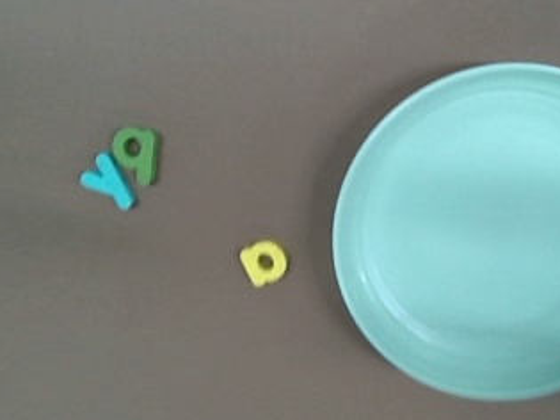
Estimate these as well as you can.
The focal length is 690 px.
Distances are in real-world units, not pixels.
**Question:** How far is the spot at pixel (436, 260) to the spot at pixel (498, 15)? No need to be exact. Write numbers in words.
**Answer:** Fifteen centimetres

**Question:** How far from the camera would you say the spot at pixel (498, 15) is? No need to be exact. Write numbers in words.
**Answer:** Thirty-seven centimetres

**Question:** What's the camera's distance to the spot at pixel (6, 86)? No need to be exact. Write numbers in words.
**Answer:** Forty-two centimetres

**Question:** Range to the spot at pixel (27, 166)? No need to be exact. Write numbers in words.
**Answer:** Forty-three centimetres

**Question:** What is the depth value of the spot at pixel (436, 260)? No need to be exact. Write numbers in words.
**Answer:** Forty-one centimetres

**Question:** Estimate the distance between the camera and the spot at pixel (340, 27). No need to be exact. Write numbers in words.
**Answer:** Thirty-nine centimetres

**Question:** From where this photo was taken, how far away is the spot at pixel (504, 276)? No need to be exact. Write numbers in words.
**Answer:** Forty centimetres

**Question:** Say the depth of the spot at pixel (315, 260). No need to be exact. Write numbers in words.
**Answer:** Forty-two centimetres

